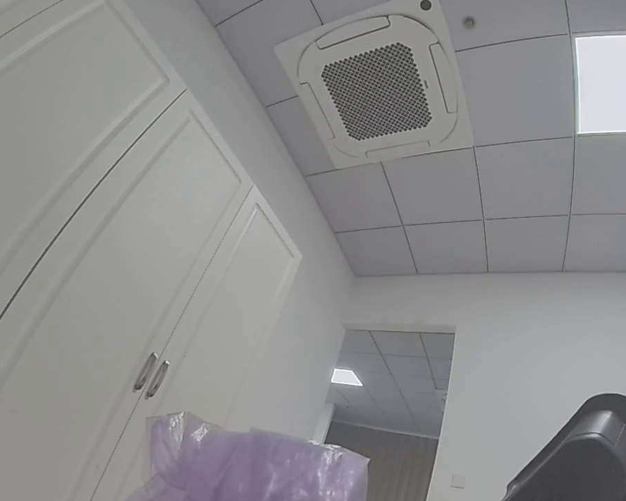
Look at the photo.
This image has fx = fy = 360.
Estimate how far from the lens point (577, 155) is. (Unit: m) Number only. 1.86
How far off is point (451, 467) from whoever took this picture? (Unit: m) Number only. 2.00
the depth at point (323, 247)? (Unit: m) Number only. 2.91
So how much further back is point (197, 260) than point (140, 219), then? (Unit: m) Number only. 0.16
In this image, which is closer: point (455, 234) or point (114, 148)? point (114, 148)
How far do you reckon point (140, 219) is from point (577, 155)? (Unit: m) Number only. 2.25
